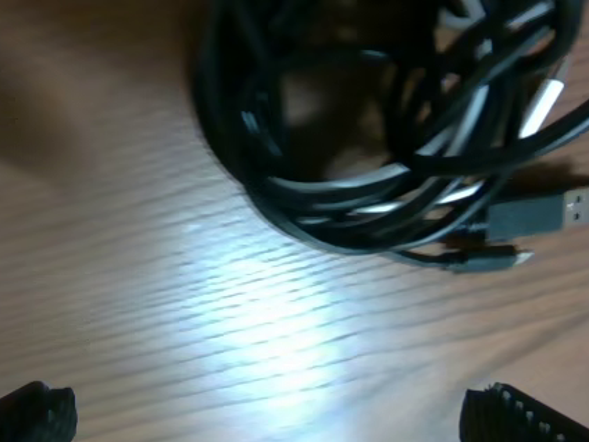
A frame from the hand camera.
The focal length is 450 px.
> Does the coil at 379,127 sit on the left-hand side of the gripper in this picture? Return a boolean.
False
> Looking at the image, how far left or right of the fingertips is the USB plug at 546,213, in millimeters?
right by 92
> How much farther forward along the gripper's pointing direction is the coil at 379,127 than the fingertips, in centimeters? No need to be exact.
7
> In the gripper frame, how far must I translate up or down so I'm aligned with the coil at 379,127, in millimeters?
up by 44
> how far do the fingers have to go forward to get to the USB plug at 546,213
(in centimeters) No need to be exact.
7
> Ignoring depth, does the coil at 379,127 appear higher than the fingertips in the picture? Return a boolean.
True
